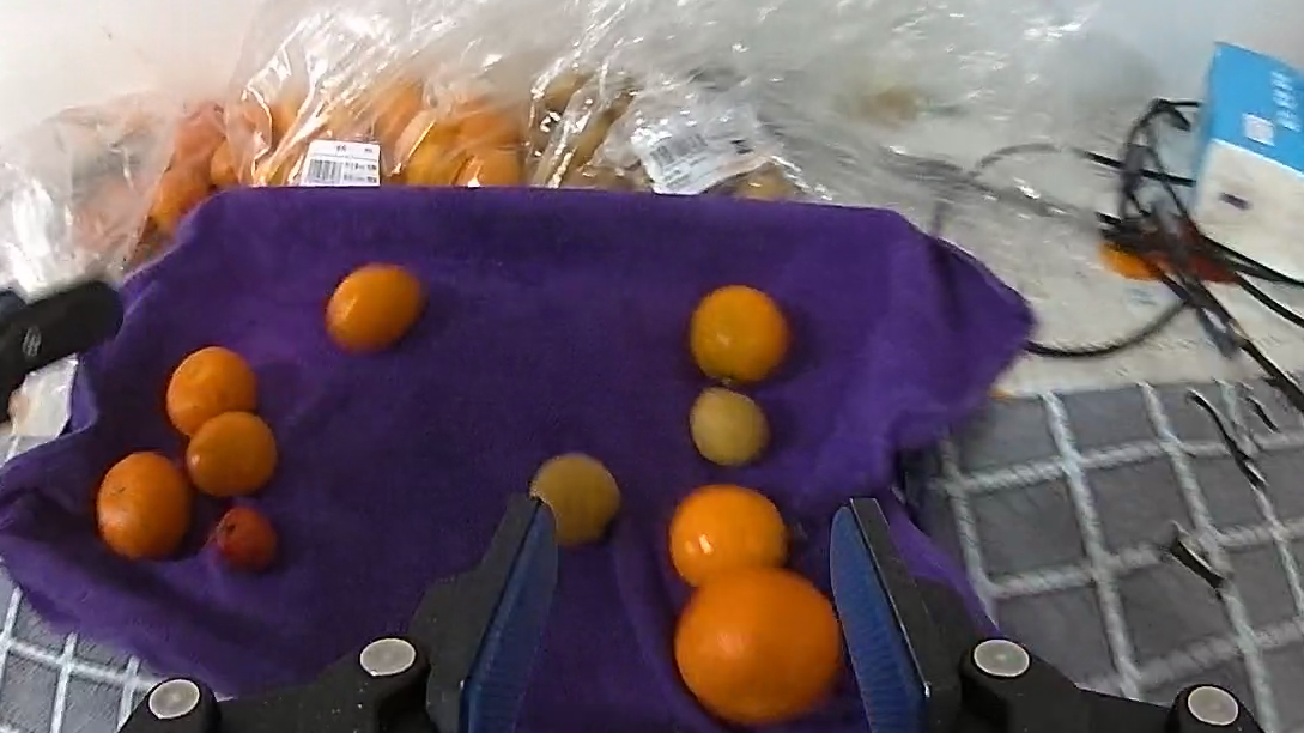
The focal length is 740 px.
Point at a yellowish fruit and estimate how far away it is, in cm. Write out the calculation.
Position in the image: (575, 497)
Endpoints: (556, 456), (601, 535)
Size in pixels = √((601 − 556)² + (535 − 456)²) = 91 px
True size ≈ 2.8 cm
Distance = focal length × true size ÷ size in pixels = 740 × 2.8 ÷ 91 = 22.8 cm
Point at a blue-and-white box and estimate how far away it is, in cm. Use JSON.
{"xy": [1279, 180], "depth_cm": 25.8}
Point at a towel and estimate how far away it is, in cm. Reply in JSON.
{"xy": [501, 353], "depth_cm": 27.5}
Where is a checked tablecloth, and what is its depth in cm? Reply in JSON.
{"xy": [1159, 533], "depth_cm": 20.4}
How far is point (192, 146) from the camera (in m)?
0.343
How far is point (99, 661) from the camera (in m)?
0.191
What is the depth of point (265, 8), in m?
0.314
